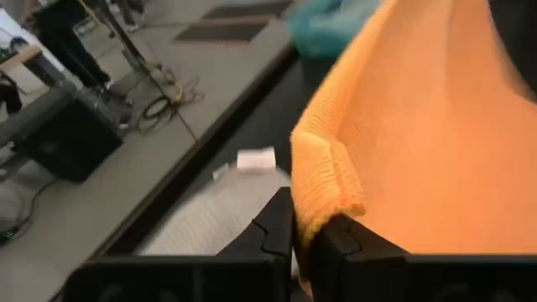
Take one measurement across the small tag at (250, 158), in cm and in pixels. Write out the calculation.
Real size ≈ 5.0 cm
Edges: (237, 158), (274, 158)
Apparent size = 274 − 237 = 37 px
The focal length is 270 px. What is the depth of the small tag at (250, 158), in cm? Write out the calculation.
Depth = focal length × real size / apparent size = 270 × 5.0 / 37 = 36.5 cm
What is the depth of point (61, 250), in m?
1.71
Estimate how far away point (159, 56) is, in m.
3.33
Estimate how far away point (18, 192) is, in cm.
234.1
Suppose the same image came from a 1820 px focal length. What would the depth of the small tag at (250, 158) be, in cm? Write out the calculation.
Depth = focal length × real size / apparent size = 1820 × 5.0 / 37 = 245.9 cm
